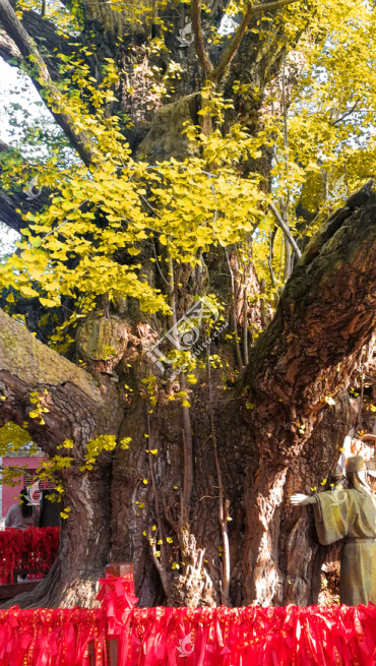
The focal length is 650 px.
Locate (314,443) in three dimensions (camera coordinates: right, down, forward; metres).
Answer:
(1.35, 1.18, 6.93)

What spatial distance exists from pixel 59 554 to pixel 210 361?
2856 millimetres

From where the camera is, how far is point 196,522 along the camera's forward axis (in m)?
6.84

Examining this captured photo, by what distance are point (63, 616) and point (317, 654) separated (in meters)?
1.63

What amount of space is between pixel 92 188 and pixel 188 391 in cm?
272

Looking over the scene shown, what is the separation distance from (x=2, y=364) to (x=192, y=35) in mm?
5896

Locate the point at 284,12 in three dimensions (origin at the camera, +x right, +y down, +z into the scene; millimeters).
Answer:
(1215, -4048, 8280)

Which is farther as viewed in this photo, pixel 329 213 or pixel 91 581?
pixel 329 213

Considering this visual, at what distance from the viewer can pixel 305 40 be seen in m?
9.25

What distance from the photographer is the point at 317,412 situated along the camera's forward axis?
20.6ft

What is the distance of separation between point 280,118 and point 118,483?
17.0ft

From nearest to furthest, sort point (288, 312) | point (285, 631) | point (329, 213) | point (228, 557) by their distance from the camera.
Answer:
point (285, 631) < point (288, 312) < point (228, 557) < point (329, 213)

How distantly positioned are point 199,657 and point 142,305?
3.31 m

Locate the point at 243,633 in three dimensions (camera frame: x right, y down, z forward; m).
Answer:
(0.35, 1.90, 4.09)

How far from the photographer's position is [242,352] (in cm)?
807

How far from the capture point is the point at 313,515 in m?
6.87

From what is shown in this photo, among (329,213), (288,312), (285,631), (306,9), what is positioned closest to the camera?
(285,631)

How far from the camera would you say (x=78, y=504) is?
7.08m

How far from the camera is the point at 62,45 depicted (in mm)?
9377

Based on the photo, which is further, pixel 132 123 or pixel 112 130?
pixel 132 123

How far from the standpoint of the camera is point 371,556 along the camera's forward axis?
21.8 feet

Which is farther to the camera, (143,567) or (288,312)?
(143,567)

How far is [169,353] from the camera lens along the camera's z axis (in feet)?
23.5
